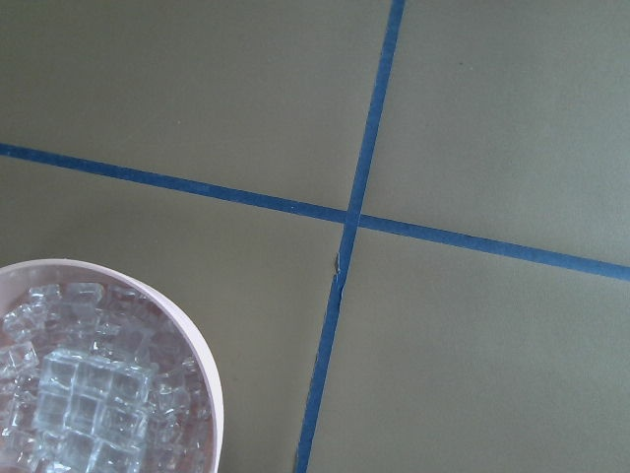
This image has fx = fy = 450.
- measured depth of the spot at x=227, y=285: 0.36m
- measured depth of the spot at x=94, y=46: 0.38m
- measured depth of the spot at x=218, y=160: 0.36m
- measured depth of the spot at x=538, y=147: 0.34m
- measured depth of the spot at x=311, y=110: 0.36m
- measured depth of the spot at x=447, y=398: 0.34m
